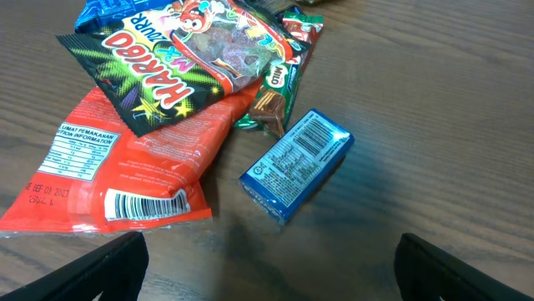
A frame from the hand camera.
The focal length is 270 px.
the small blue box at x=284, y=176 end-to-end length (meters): 0.077
